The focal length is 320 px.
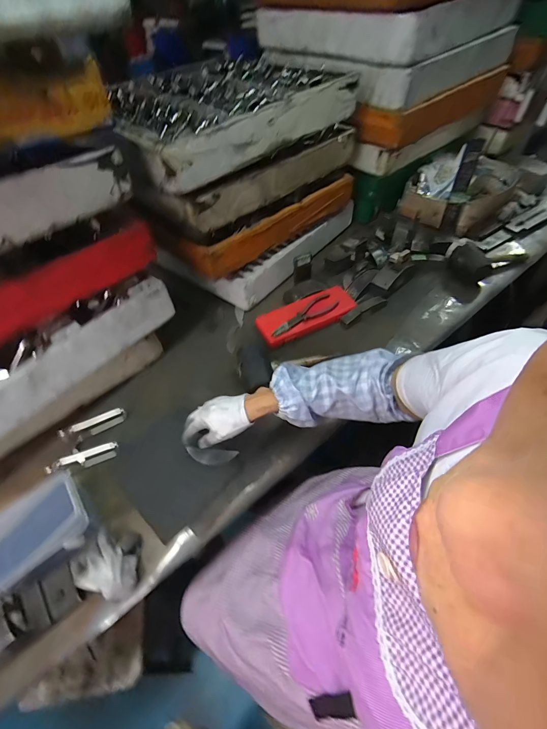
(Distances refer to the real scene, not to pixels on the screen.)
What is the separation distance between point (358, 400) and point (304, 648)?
1.123ft

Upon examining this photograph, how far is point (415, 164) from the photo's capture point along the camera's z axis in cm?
107.9

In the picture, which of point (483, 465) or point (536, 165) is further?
point (536, 165)

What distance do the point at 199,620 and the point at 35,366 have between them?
21.18 inches

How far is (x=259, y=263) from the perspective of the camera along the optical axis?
89.3cm

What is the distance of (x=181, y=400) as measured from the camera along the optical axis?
71.2 cm

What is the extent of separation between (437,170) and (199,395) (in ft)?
3.732

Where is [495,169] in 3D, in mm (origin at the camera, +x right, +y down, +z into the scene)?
(778, -682, 1117)

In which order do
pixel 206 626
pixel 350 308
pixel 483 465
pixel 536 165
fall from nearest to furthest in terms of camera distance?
1. pixel 483 465
2. pixel 206 626
3. pixel 350 308
4. pixel 536 165

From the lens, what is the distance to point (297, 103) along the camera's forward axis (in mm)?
716

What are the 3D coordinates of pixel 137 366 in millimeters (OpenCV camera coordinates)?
(-325, 5, 760)

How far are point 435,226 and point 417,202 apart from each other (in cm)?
12.8

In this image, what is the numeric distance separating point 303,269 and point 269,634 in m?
0.762

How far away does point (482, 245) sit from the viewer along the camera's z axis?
100.1 cm

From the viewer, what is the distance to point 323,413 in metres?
0.520

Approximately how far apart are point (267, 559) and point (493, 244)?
1.108m

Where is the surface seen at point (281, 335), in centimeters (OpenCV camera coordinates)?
(2.1, -7.2, 78.8)

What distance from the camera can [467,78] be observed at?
988 mm

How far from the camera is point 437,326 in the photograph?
82.9 cm

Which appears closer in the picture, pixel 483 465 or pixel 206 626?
pixel 483 465

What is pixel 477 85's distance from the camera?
1063 millimetres

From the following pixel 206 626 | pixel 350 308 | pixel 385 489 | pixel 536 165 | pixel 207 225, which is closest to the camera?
pixel 385 489
